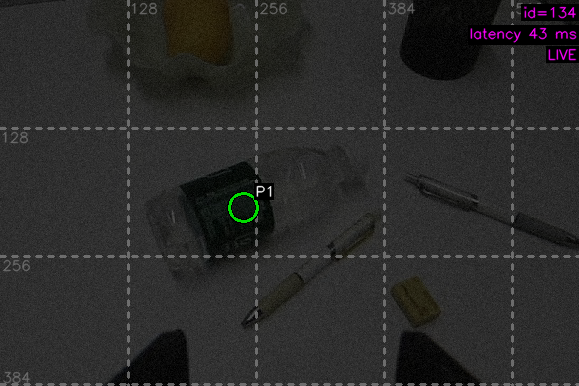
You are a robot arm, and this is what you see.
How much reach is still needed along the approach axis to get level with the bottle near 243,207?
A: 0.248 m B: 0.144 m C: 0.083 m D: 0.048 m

A: 0.248 m

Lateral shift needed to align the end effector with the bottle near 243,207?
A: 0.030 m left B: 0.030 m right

A: 0.030 m left

